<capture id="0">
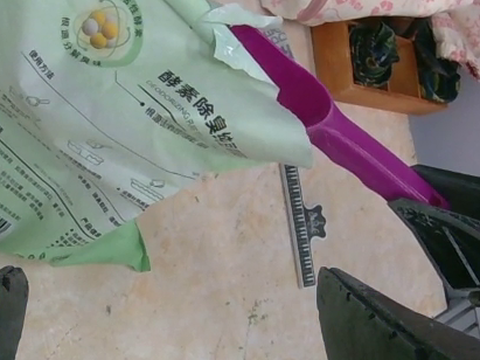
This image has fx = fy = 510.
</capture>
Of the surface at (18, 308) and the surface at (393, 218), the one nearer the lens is the surface at (18, 308).
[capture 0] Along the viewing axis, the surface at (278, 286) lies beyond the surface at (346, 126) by 0.24m.
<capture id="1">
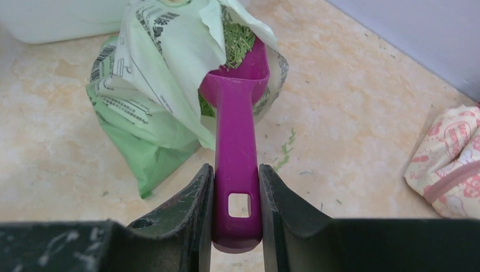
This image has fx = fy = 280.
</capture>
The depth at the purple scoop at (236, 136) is 0.15m.
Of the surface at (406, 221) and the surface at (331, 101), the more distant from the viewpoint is the surface at (331, 101).
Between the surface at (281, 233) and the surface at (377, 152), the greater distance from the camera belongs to the surface at (377, 152).
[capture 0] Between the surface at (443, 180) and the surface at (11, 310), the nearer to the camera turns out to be the surface at (11, 310).
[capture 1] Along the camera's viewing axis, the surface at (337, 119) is 0.43m out.
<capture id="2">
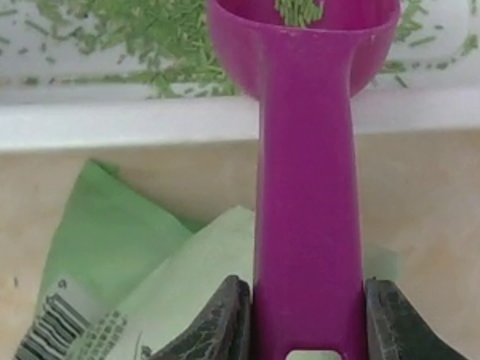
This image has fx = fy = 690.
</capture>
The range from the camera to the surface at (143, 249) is 0.33m.
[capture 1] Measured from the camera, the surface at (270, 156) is 0.39m away.
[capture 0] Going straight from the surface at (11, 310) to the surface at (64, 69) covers 0.17m.
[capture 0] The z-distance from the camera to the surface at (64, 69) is 0.27m.
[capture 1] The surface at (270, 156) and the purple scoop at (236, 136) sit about 0.24m from each other.
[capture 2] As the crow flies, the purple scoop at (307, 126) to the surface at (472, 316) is 0.25m.
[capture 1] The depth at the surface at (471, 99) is 0.51m.
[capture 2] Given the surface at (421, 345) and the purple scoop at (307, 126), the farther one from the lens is the purple scoop at (307, 126).
